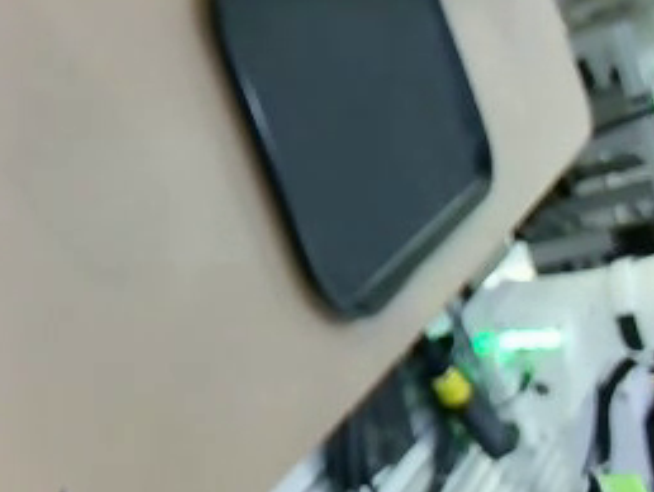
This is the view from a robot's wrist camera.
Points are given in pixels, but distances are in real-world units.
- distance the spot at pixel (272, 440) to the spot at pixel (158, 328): 11.6 cm
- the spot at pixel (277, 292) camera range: 61.4 cm
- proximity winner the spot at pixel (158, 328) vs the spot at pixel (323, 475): The spot at pixel (158, 328)
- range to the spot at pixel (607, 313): 106.0 cm
